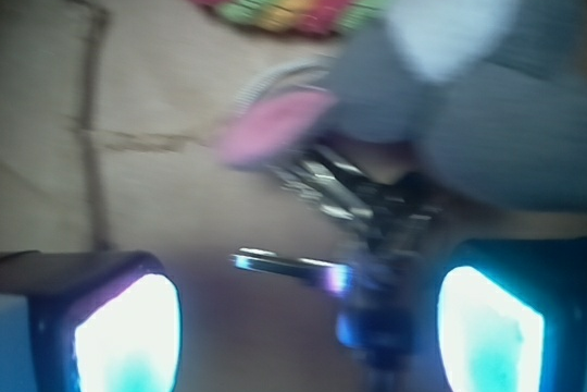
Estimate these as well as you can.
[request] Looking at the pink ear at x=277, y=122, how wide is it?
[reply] 11 millimetres.
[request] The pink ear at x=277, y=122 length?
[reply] 25 millimetres.
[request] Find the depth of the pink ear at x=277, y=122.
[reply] 71 millimetres.
